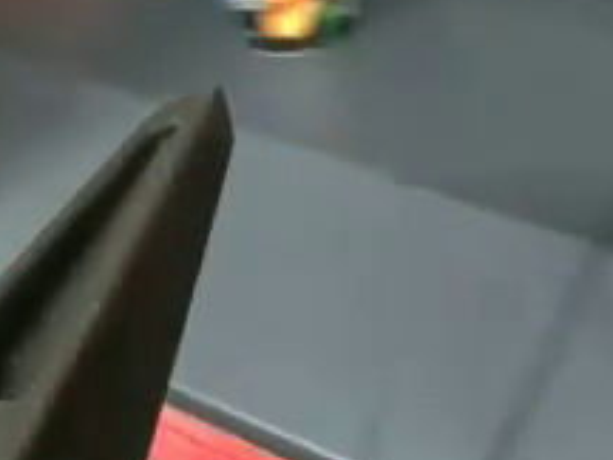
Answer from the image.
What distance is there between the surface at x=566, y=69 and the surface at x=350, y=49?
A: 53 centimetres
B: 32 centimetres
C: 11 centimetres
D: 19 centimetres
C
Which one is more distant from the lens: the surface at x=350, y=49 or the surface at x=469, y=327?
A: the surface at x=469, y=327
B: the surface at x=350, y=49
B
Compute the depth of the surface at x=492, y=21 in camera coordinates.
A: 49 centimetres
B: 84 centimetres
A
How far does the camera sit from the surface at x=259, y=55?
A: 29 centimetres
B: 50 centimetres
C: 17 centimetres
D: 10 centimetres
B
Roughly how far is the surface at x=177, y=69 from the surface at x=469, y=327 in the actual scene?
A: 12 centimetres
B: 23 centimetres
B
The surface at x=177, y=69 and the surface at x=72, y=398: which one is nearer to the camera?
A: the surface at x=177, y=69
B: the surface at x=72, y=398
B
